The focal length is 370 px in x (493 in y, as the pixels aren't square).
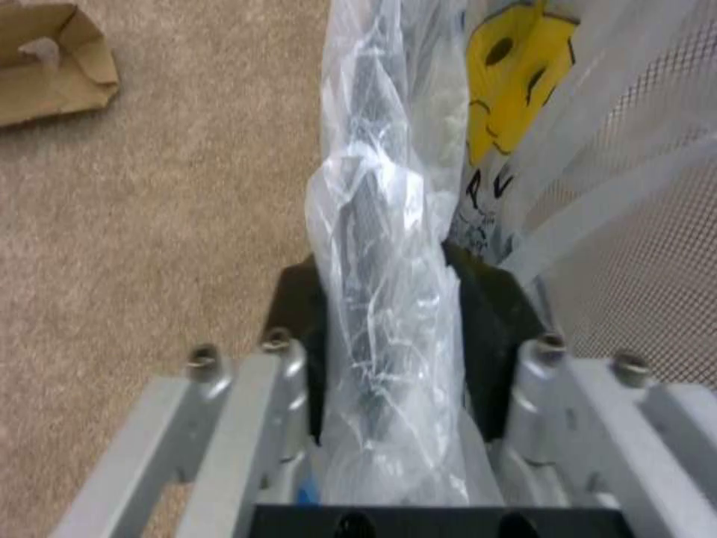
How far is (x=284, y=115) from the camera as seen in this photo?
14.27 inches

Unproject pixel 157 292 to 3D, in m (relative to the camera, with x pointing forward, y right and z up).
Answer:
(0.324, -0.179, -0.015)

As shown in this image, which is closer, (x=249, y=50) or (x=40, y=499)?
(x=40, y=499)

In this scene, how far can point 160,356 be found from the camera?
0.315m

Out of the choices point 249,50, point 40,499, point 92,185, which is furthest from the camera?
point 249,50

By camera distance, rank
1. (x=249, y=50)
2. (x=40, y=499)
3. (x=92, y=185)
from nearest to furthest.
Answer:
(x=40, y=499) < (x=92, y=185) < (x=249, y=50)

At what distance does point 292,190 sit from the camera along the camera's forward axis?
1.151 feet

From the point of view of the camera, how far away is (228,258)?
334 millimetres

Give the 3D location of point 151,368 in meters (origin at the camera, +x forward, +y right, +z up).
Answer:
(0.313, -0.179, -0.064)

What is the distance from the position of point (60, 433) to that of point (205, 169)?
0.207 metres

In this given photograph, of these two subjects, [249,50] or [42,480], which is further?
[249,50]

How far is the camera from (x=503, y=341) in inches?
3.36

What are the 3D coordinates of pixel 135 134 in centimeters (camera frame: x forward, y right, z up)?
(34.5, -21.3, 9.8)

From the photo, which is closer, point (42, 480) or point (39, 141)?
point (42, 480)

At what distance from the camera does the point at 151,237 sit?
13.01 inches

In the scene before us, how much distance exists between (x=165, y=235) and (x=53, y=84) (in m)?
0.151

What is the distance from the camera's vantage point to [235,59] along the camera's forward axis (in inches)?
14.45

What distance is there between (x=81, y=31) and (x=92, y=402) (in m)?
0.253

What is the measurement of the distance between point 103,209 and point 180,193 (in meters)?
0.069

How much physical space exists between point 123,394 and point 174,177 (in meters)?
0.152

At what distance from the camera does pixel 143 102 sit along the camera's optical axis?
35.0 centimetres

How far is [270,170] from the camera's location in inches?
13.86

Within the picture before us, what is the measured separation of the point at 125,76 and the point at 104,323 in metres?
0.182
